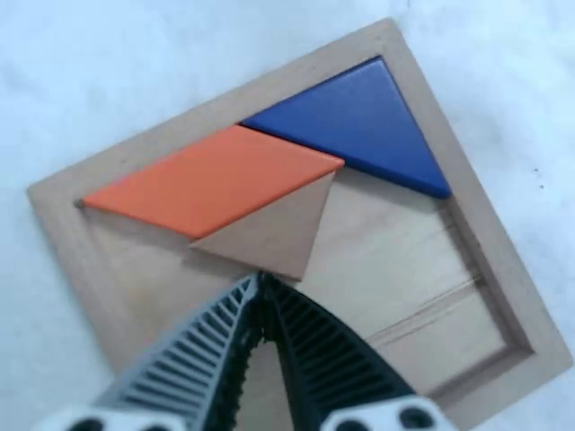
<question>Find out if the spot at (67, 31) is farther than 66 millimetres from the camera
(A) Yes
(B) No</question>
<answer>A</answer>
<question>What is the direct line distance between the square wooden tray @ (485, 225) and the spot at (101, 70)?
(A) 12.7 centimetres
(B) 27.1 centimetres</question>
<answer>A</answer>
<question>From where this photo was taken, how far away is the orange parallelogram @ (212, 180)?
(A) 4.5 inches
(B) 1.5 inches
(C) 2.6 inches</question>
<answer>A</answer>
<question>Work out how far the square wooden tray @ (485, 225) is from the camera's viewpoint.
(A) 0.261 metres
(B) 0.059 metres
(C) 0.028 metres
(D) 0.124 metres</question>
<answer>D</answer>
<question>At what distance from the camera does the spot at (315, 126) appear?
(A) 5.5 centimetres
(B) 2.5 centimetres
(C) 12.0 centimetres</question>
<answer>C</answer>
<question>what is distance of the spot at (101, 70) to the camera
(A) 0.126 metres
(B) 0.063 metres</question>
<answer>A</answer>
